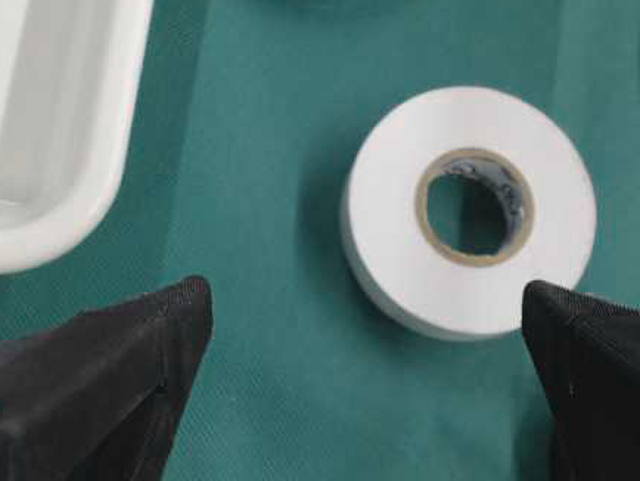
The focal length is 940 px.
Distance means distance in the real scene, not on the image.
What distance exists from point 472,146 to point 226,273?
0.082 meters

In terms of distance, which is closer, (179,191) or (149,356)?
(149,356)

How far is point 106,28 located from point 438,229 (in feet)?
0.377

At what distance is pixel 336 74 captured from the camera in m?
0.298

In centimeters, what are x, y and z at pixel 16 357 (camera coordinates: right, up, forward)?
(-3.8, -1.5, 11.7)

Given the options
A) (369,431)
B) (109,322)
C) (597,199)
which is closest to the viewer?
(109,322)

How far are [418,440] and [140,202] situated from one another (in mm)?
108

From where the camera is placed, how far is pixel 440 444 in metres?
0.276

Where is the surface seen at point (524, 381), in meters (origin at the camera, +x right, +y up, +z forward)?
(0.062, -0.043, 0.284)

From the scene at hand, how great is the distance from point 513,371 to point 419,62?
0.103m

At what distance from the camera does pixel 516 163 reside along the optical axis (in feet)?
0.923

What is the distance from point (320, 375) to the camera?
10.83 inches

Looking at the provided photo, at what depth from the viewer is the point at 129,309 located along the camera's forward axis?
142 mm

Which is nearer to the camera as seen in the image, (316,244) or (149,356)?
(149,356)

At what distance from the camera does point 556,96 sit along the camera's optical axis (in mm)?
308

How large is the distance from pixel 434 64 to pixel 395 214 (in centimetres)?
6.1

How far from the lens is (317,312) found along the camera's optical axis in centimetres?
27.9

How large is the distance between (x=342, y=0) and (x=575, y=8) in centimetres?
8.0

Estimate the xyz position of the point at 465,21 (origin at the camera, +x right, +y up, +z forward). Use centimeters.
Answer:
(4.8, 7.2, 30.9)

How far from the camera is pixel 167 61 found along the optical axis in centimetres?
29.0

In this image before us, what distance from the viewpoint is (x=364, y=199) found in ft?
0.892

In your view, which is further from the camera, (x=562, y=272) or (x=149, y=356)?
(x=562, y=272)

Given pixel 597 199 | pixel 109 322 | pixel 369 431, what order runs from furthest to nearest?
1. pixel 597 199
2. pixel 369 431
3. pixel 109 322
